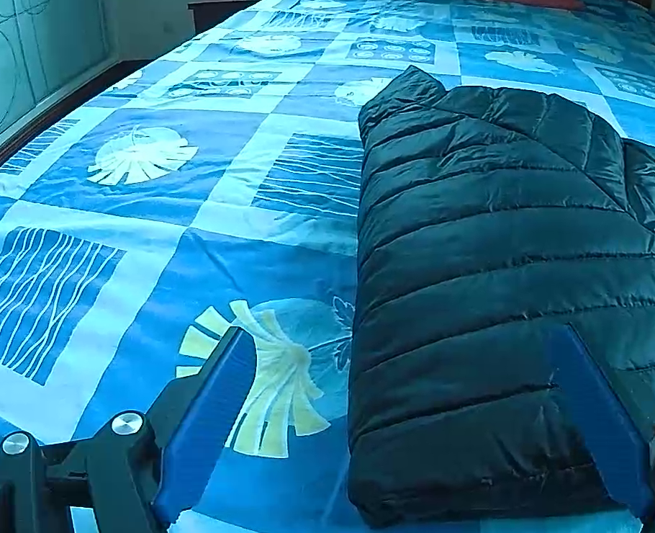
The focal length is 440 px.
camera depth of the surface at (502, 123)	32 cm
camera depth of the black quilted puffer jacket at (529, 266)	21 cm
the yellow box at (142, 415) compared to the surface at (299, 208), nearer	Yellow box not found
